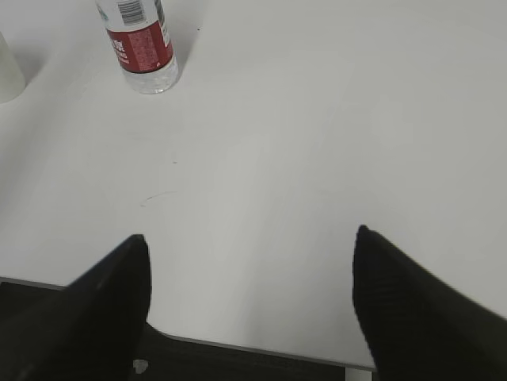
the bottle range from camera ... 396 millimetres
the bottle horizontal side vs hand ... Left
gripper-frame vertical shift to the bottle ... 31 millimetres up
